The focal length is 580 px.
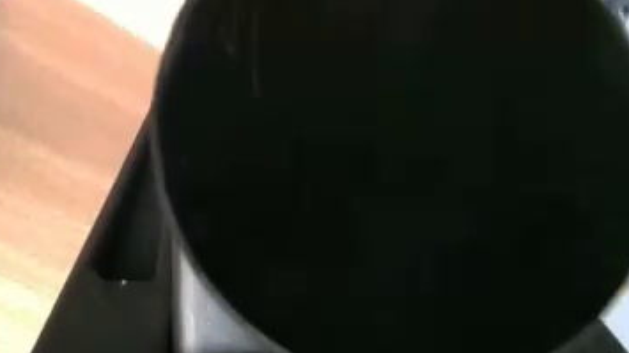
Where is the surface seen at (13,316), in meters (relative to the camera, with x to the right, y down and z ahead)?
(-0.242, 0.113, 0.442)

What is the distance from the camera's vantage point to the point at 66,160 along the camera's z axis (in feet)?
1.742

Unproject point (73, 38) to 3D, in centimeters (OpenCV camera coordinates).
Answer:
(-26.8, -15.3, 60.0)

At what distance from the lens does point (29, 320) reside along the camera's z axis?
448mm

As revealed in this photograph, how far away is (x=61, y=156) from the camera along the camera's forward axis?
1.735 ft

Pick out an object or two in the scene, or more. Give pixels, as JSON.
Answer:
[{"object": "dark round-ended container", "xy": [404, 151]}]

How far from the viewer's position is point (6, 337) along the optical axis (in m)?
0.433

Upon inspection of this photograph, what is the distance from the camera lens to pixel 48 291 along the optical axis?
0.466 m

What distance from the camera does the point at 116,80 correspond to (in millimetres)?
612

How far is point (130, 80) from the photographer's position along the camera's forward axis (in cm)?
62.7

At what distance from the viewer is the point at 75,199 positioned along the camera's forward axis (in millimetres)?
520
